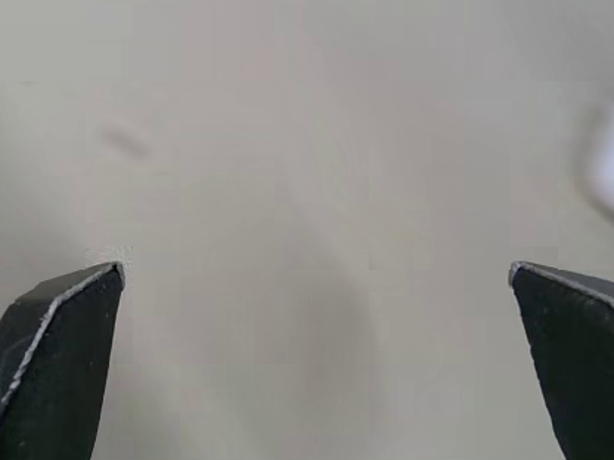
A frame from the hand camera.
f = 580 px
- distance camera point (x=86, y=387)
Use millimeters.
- 78 millimeters
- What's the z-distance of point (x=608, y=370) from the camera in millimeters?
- 76 millimeters
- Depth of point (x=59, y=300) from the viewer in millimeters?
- 72 millimeters
